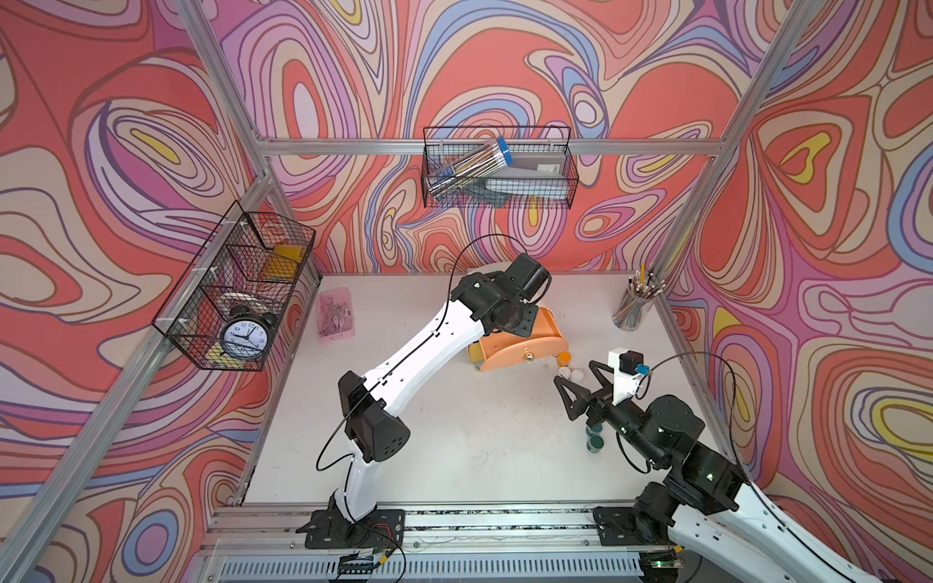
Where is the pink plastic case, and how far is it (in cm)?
(334, 317), 109.1 cm
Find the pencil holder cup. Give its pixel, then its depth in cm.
(643, 287), 96.9 cm
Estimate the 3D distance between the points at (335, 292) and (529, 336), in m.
0.759
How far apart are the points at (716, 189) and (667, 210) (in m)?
0.134
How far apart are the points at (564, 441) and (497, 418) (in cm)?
17.3
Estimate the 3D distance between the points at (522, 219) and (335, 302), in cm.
64.7
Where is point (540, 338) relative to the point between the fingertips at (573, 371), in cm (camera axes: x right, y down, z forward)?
-5.2, -6.0, 6.2
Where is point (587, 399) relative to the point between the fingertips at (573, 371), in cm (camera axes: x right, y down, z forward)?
-0.5, 2.8, -10.2
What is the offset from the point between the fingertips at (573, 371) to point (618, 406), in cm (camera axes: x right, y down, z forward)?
5.0, 4.2, -9.1
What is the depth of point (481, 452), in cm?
85.3
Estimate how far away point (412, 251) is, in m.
1.197
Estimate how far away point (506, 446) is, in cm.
86.3
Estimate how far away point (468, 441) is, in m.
0.870
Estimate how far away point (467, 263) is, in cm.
124.2
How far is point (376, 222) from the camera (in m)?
1.112
